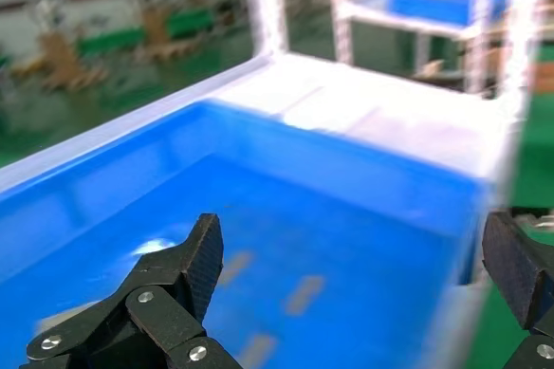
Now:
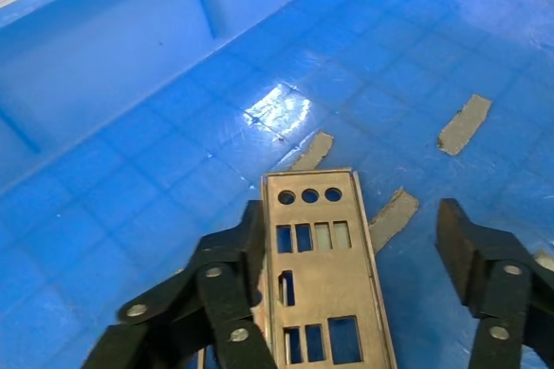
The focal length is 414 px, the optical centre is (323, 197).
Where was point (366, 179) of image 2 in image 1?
hidden
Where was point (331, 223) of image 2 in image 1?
hidden
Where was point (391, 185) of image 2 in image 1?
hidden
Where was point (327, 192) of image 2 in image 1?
hidden
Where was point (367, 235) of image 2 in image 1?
hidden
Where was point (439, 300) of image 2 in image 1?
hidden
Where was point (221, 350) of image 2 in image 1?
on the gripper
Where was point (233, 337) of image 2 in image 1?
on the gripper
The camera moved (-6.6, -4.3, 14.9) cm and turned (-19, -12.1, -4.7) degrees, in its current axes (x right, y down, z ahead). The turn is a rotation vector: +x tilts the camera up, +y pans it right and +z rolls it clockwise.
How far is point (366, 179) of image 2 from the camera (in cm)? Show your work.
In image 1: hidden, so can't triangulate
Estimated depth ~ 20.1 cm
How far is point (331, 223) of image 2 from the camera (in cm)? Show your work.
In image 1: hidden, so can't triangulate
Estimated depth ~ 18.4 cm
